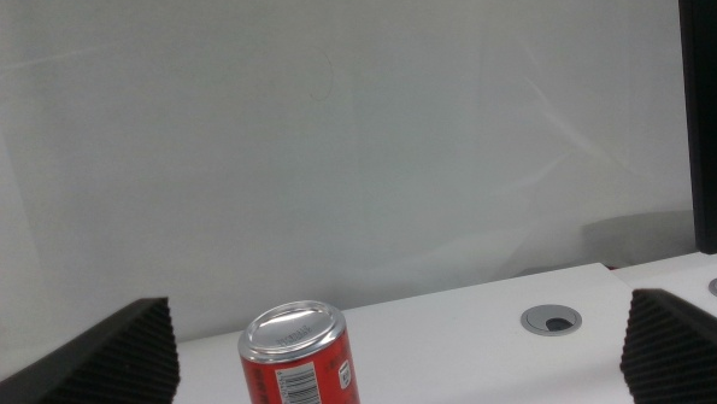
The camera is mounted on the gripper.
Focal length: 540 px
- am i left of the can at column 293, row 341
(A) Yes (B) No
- (B)
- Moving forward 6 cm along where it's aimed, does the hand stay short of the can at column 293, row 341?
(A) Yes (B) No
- (A)
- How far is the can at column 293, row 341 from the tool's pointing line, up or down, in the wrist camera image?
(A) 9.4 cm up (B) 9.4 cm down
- (B)
